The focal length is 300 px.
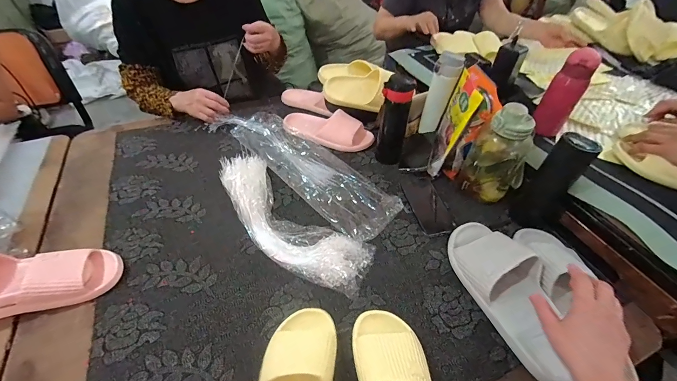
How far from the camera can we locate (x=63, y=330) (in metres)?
0.480

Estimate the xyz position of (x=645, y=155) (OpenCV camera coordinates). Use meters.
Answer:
(0.611, -0.070, 0.605)

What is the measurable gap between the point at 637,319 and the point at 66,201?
1130mm

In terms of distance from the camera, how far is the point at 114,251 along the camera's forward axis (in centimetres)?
56.8

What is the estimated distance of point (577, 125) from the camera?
0.737 m

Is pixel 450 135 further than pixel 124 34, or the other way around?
pixel 124 34

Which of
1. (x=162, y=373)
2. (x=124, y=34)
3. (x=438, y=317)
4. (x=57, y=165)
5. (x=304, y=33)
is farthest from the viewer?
(x=304, y=33)

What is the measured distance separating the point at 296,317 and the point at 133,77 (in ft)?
2.784

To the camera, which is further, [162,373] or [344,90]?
[344,90]

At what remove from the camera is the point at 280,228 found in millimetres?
600

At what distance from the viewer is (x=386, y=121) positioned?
0.718 meters

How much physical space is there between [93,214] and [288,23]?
64.42 inches

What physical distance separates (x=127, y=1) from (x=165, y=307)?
0.791 metres

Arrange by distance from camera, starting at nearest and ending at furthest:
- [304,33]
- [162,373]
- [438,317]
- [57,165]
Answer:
[162,373], [438,317], [57,165], [304,33]

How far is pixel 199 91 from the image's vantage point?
0.802 m

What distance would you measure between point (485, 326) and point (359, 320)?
20.7cm

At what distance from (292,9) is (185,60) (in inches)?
48.98

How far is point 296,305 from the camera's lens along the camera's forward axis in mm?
516

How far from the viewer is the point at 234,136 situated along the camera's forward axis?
79.7cm

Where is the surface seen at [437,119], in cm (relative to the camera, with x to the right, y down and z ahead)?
(26.7, -19.2, 82.3)

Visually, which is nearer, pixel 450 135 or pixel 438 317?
pixel 438 317

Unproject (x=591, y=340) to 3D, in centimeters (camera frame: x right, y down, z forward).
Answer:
(30.4, 18.1, 36.5)

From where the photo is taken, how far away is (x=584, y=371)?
35.4cm
